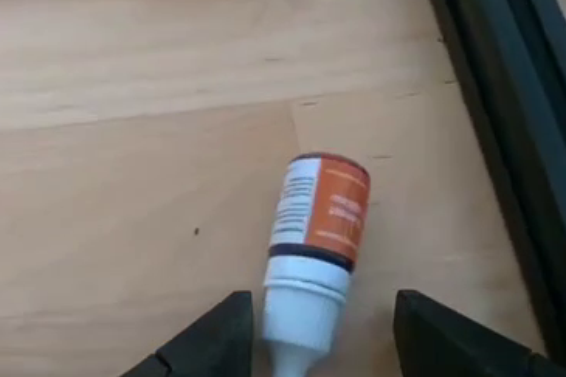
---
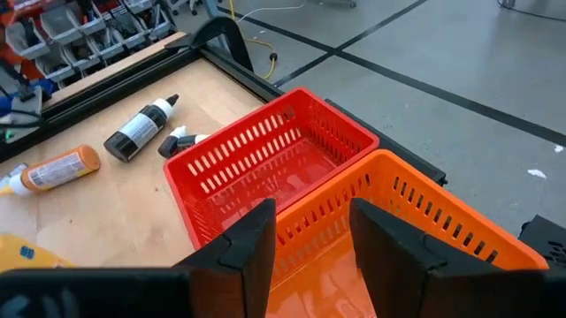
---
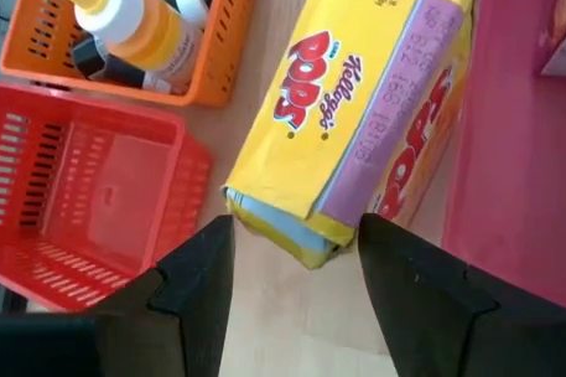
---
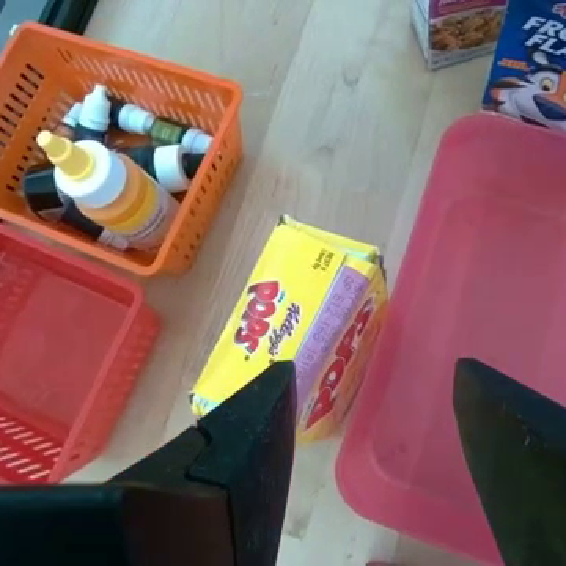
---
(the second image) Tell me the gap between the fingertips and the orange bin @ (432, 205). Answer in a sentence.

The orange bin @ (432, 205) is located 108 mm from the end effector's fingertips.

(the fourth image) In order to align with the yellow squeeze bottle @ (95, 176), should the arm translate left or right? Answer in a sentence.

To center on the yellow squeeze bottle @ (95, 176), the arm must translate left.

